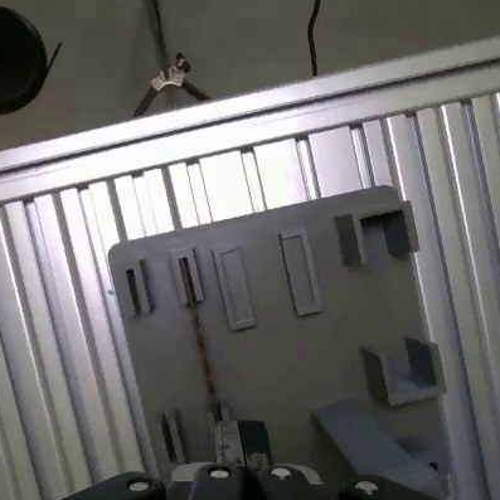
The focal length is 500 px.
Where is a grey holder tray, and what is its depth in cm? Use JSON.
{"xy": [304, 289], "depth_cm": 34.2}
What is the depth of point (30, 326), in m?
0.356
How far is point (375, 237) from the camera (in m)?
0.346
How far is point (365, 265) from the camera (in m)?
0.347
